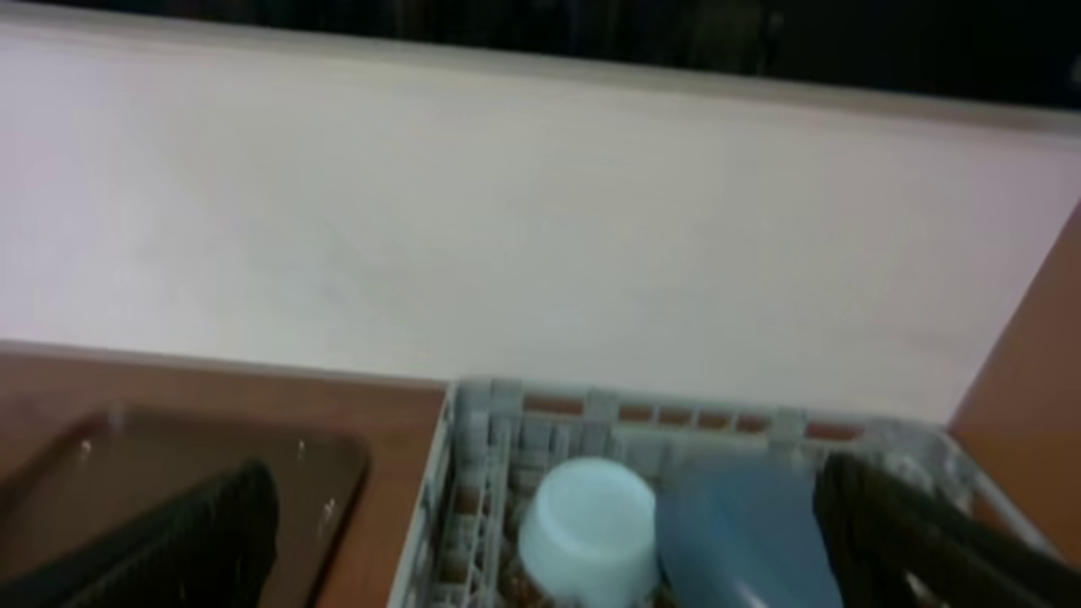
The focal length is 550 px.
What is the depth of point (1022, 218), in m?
0.568
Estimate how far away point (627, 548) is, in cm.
39.0
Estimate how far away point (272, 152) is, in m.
0.550
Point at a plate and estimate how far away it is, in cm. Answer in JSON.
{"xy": [742, 541], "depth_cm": 37.2}
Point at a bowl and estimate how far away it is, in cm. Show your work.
Pixel: (588, 532)
Opposite edges: (519, 532), (654, 532)
Apparent size = 654 - 519 = 135 px
Actual size: about 10.3 cm
Distance from the camera = focal length * actual size / apparent size = 550 * 10.3 / 135 = 42.0 cm
